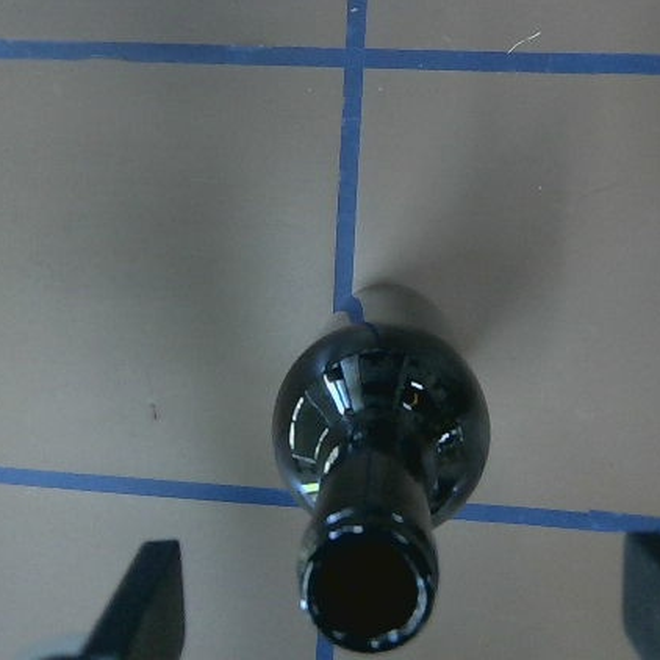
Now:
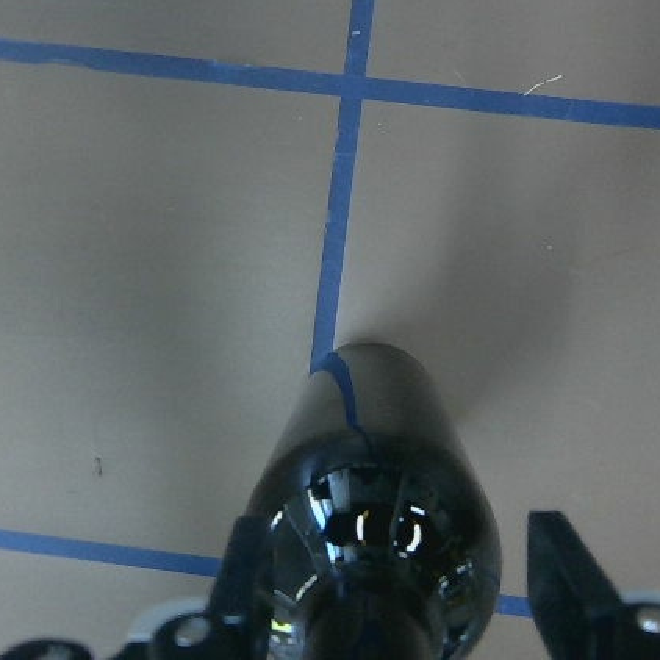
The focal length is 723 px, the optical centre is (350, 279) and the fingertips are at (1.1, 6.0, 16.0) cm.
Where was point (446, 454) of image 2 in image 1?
[443, 344]
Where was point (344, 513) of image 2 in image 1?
[355, 387]
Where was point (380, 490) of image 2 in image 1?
[386, 369]
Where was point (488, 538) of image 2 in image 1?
[477, 412]
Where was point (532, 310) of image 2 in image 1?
[528, 246]
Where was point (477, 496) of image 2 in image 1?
[470, 378]
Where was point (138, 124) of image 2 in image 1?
[169, 106]
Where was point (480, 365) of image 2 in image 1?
[485, 299]
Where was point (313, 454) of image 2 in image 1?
[327, 346]
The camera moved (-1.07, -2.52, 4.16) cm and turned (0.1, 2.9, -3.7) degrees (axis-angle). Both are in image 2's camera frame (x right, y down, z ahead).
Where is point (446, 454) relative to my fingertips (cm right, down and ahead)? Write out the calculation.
Match in image 1: (443, 344)
Lens distortion: small
With the camera's turn undone = (443, 344) rotated by (-0.1, -2.9, 3.7) degrees = (402, 350)
Parallax in y = 350 - 454 = -104 px
Pixels from centre = 350 - 279 = 71 px
Depth = (focal length * move down - pixels from centre * move ahead) / parallax = (723 * (-2.52) - 71 * 4.16) / (-104) = (-1821.96 - 295.36) / (-104) = -2117.32 / (-104) = 20.4 cm
Right of the camera = (x - centre x) * depth / focal length = (446 - 350) * 20.4 / 723 = 2.7 cm
Down from the camera = (y - centre y) * depth / focal length = (454 - 279) * 20.4 / 723 = 4.9 cm
Offset = (right, down, depth) - fingertips = (2.7, 4.9, 20.4) - (1.1, 6.0, 16.0) = (1.6, -1.1, 4.4) cm
Would closing now pinch that exact spot? no
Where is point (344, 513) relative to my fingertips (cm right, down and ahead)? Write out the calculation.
Match in image 1: (355, 387)
Lens distortion: small
With the camera's turn undone = (355, 387) rotated by (-0.1, -2.9, 3.7) degrees = (311, 387)
Parallax in y = 387 - 513 = -126 px
Pixels from centre = 387 - 279 = 108 px
Depth = (focal length * move down - pixels from centre * move ahead) / parallax = (723 * (-2.52) - 108 * 4.16) / (-126) = (-1821.96 - 449.28) / (-126) = -2271.24 / (-126) = 18.0 cm
Right of the camera = (x - centre x) * depth / focal length = (344 - 350) * 18.0 / 723 = -0.1 cm
Down from the camera = (y - centre y) * depth / focal length = (513 - 279) * 18.0 / 723 = 5.8 cm
Offset = (right, down, depth) - fingertips = (-0.1, 5.8, 18.0) - (1.1, 6.0, 16.0) = (-1.2, -0.2, 2.0) cm
Would closing now pinch that exact spot? no
